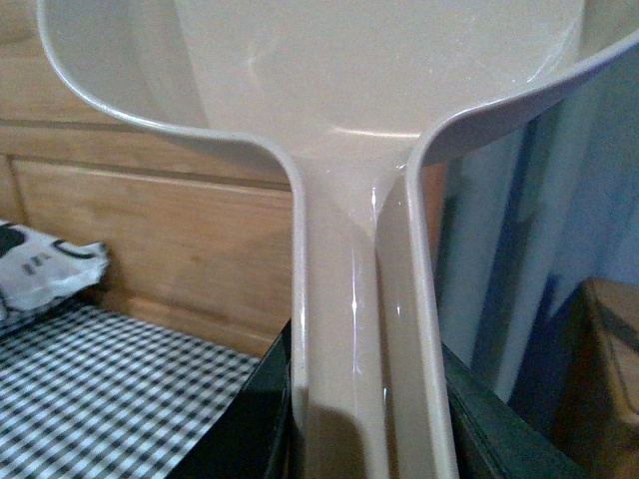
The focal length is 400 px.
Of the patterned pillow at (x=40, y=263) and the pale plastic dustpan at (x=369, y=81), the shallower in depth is the pale plastic dustpan.
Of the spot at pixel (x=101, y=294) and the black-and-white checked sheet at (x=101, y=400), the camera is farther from the spot at pixel (x=101, y=294).
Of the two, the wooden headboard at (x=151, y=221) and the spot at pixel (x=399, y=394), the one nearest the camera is the spot at pixel (x=399, y=394).
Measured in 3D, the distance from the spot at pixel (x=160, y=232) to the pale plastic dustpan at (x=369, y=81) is 56.0 centimeters.
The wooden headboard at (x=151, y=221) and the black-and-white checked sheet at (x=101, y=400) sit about 28.1 centimeters from each other.
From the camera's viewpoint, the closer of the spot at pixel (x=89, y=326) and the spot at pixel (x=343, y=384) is the spot at pixel (x=343, y=384).
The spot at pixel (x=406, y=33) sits 17.7 centimeters from the camera.
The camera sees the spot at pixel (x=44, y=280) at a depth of 61.7 centimeters.
